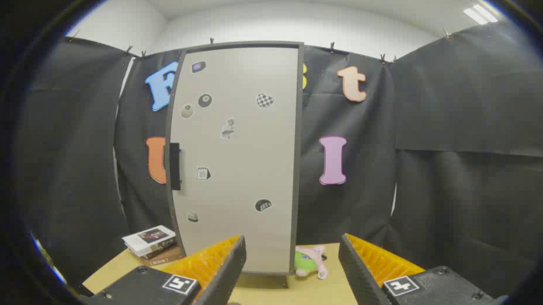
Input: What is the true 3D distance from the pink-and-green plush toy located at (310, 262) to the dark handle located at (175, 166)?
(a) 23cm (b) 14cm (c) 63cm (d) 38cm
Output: c
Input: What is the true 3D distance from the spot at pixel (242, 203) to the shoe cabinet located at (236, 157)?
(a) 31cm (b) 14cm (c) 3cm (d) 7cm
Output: b
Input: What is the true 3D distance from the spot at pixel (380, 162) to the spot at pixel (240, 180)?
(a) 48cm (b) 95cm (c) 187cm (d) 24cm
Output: b
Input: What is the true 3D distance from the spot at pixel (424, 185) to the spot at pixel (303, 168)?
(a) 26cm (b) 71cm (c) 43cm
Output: b
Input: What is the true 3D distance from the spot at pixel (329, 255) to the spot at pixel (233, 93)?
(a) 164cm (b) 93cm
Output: b
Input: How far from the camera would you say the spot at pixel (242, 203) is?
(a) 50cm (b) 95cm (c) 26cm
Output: a
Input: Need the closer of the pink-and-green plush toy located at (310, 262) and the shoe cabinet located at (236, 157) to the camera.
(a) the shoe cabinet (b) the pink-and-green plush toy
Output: a
